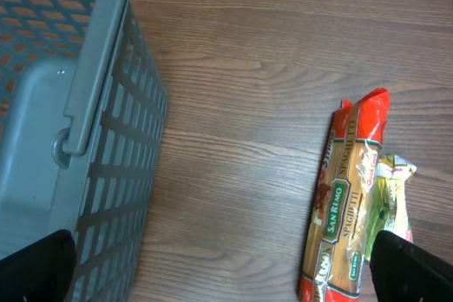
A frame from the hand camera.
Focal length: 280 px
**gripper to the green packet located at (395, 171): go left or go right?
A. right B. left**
A

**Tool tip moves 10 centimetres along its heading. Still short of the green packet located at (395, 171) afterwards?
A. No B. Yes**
B

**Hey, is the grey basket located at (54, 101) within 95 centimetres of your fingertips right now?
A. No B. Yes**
B

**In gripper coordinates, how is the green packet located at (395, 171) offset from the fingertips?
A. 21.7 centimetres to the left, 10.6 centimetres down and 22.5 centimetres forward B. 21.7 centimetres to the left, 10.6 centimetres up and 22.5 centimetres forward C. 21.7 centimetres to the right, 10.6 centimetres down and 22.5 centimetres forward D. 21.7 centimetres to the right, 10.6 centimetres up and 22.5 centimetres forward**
C

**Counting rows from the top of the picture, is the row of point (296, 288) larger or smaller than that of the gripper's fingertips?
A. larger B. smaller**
A

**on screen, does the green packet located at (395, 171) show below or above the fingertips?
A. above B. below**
A

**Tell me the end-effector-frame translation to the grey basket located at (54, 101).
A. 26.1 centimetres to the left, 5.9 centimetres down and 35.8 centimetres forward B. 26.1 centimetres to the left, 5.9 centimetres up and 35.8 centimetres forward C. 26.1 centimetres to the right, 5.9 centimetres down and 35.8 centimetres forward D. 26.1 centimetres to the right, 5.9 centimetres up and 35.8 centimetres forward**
A

